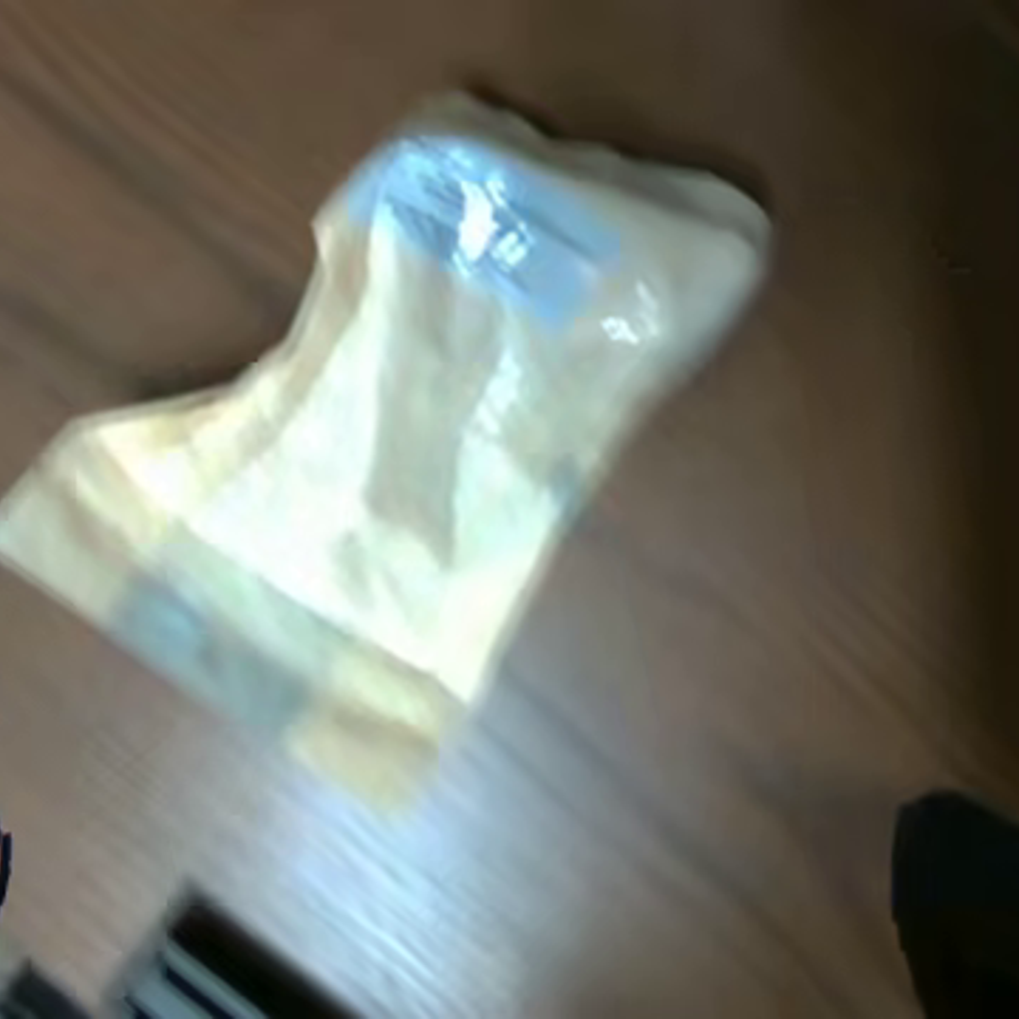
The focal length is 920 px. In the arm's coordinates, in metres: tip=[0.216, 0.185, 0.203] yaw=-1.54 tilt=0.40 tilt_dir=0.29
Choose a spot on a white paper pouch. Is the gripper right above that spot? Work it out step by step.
White paper pouch: at (298, 522)
Spot straight below the gripper: (507, 578)
Gap right in the picture ≈ -0.064 m
Gap up in the picture ≈ 0.017 m
Picture right, in the arm's axes = (cos(yaw), sin(yaw)) = (cos(-1.54), sin(-1.54)) = (0.031, -1.000)
Picture up, in the arm's axes = (-sin(yaw), cos(yaw)) = (1.000, 0.031)
Move = gap right × picture right + gap up × picture up = -0.064 × (0.031, -1.000) + 0.017 × (1.000, 0.031) = (0.015, 0.065) m
New position = tip + move = (0.216, 0.185) + (0.015, 0.065) = (0.231, 0.250) m
Length of the move = √(0.015² + 0.065²) = 0.067 m
Lined up (within 0.02 m)? 0.067 ≥ 0.02, so no
